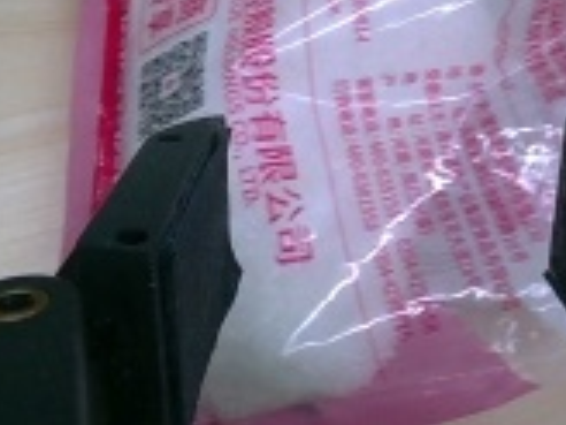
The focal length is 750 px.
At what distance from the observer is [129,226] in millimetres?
82

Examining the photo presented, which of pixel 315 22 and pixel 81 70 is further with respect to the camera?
pixel 81 70

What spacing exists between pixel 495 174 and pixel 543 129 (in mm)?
14

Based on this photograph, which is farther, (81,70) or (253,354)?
(81,70)

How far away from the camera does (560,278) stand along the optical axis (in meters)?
0.10

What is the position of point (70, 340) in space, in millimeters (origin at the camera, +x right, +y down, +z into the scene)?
(-19, 11, 70)

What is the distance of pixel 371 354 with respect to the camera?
0.15m

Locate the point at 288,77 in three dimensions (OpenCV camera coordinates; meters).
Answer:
(0.001, -0.029, 0.162)

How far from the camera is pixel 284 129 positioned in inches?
6.33

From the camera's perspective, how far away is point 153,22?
0.19 metres

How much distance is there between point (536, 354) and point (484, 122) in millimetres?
50

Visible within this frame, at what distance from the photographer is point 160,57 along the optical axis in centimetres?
18.0

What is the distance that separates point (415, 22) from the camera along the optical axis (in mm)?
160

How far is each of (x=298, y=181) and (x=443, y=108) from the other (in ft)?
0.12

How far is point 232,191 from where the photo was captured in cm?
15.7

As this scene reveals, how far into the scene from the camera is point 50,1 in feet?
0.74

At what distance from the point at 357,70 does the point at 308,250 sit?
0.135 feet

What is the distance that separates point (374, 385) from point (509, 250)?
0.126ft

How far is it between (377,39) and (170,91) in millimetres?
48

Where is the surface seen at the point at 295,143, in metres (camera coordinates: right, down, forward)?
(0.003, -0.015, 0.161)
